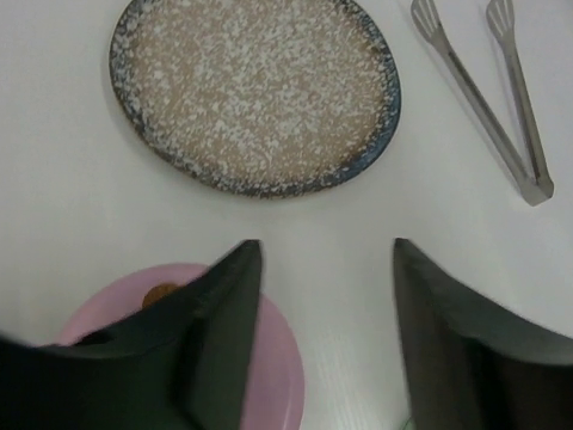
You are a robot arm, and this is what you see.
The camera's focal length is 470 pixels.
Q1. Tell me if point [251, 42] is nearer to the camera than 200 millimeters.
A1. No

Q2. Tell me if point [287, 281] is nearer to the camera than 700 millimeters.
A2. Yes

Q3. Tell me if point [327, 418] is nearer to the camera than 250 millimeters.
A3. No

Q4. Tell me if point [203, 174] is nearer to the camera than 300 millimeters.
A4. No

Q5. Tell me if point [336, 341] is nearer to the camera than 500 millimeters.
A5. Yes

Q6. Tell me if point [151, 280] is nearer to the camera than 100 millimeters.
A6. No

